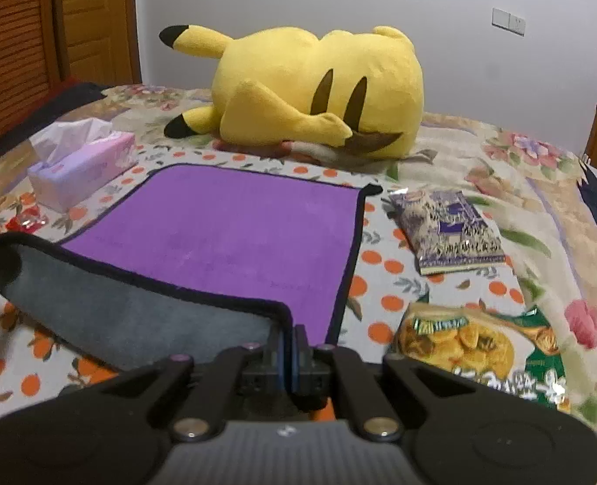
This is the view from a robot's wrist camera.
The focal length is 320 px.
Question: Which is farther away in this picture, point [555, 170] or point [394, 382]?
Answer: point [555, 170]

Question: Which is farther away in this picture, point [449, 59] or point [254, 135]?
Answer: point [449, 59]

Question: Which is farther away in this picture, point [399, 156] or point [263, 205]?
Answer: point [399, 156]

